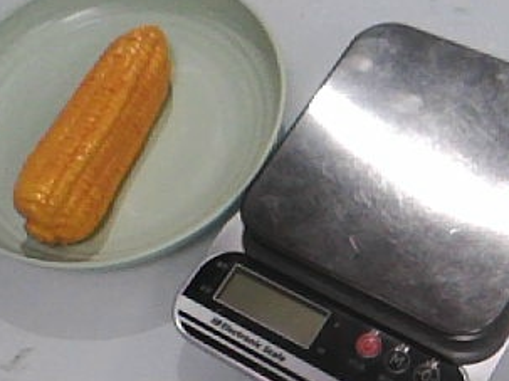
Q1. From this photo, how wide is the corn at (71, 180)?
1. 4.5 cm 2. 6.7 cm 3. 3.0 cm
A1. 1. 4.5 cm

